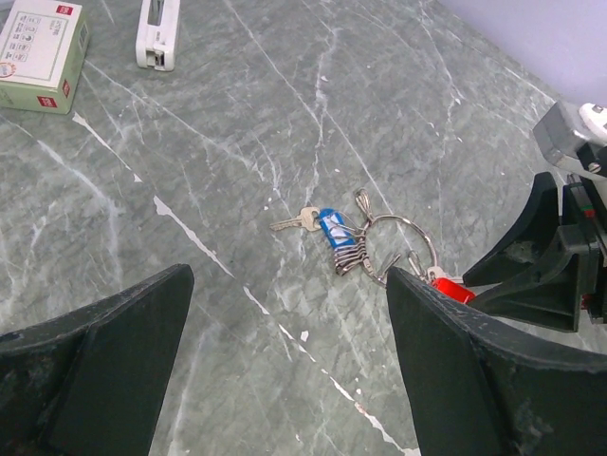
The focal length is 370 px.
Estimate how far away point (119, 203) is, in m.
0.313
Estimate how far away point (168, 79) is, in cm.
39.2
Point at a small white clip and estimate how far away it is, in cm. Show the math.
Position in the image: (158, 18)
Edges: (138, 31), (177, 36)
Span in the image = √((177 − 138)² + (36 − 31)²) = 39 px
True span ≈ 3.8 cm
Distance = focal length × true span / span in the image = 370 × 3.8 / 39 = 36.1 cm
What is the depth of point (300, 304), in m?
0.312
